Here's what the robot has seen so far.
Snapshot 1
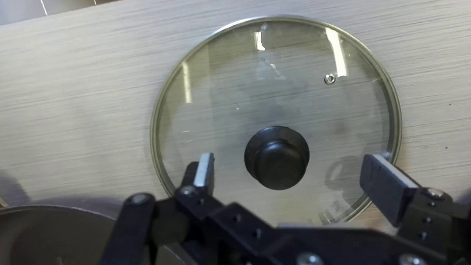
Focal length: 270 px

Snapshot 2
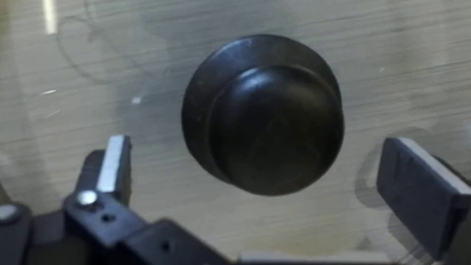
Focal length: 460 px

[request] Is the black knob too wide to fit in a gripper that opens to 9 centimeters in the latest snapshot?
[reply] nope
